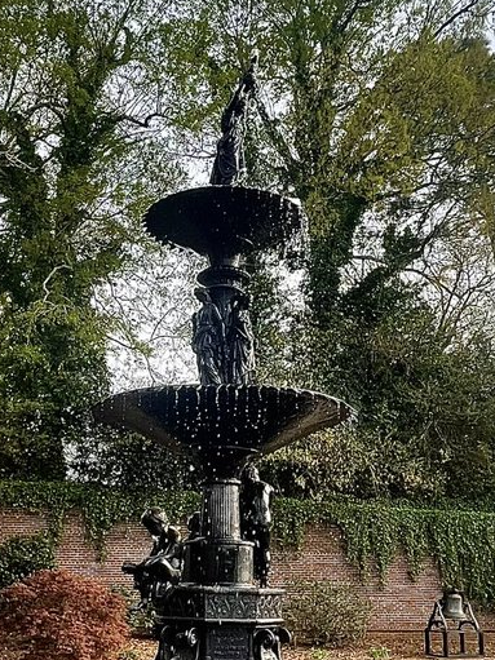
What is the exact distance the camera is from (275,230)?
5.01 meters

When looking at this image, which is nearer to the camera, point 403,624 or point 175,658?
point 175,658

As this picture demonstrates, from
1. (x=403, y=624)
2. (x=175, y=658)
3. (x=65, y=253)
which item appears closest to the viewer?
(x=175, y=658)

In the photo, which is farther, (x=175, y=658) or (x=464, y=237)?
(x=464, y=237)

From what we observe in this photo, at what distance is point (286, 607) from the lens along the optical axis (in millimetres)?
13576

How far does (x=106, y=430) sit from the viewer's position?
15.4 metres

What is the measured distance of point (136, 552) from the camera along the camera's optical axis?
14.3m

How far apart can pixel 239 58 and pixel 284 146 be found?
9.88 ft

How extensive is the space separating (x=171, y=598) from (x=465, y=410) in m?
14.1

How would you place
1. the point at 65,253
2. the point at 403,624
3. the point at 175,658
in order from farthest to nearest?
the point at 65,253 > the point at 403,624 > the point at 175,658

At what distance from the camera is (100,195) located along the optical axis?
19002 millimetres

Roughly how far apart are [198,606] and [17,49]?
58.2 ft

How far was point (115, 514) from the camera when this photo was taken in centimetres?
1441

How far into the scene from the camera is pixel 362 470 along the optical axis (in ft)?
54.2

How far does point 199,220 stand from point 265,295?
511 inches

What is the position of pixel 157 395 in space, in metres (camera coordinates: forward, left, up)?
(4.42, 0.51, -0.37)

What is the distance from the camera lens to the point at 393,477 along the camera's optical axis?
54.8 ft

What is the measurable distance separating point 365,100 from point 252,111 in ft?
9.18

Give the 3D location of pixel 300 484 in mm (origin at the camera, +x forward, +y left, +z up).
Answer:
(16010, -1056, -3156)

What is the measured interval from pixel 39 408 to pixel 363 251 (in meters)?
8.64

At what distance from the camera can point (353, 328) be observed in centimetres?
1765

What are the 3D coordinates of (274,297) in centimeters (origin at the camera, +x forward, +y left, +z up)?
(1803, -59, 70)
